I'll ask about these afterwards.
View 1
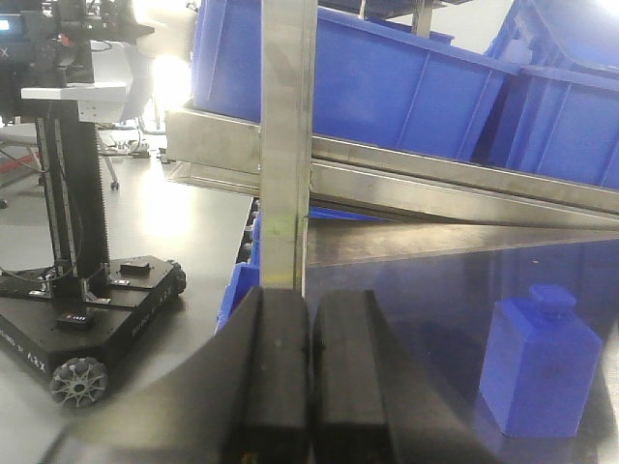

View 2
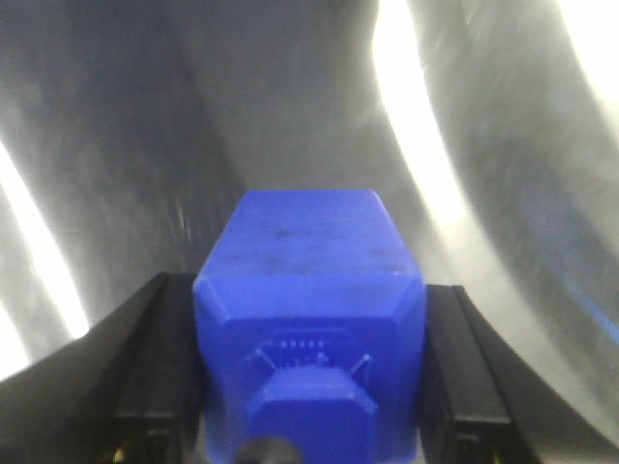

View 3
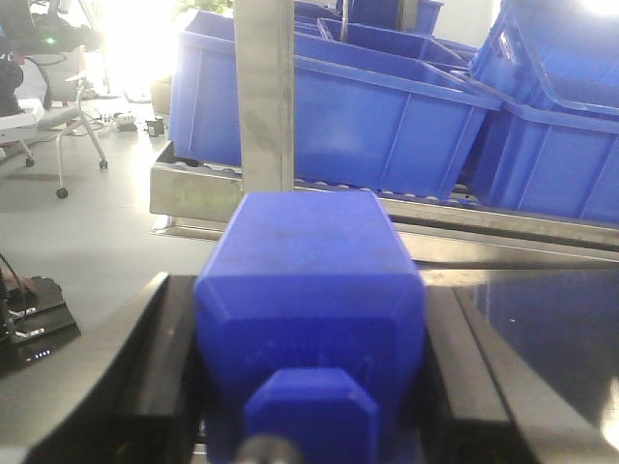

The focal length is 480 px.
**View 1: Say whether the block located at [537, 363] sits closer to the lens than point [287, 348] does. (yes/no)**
No.

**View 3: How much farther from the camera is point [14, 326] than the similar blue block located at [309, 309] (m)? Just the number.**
1.397

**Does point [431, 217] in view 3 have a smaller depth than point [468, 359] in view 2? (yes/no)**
No.

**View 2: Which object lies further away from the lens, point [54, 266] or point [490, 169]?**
point [490, 169]

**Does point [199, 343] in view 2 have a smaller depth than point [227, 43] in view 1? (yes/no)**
Yes.

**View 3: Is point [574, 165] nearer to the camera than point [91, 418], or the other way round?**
point [91, 418]

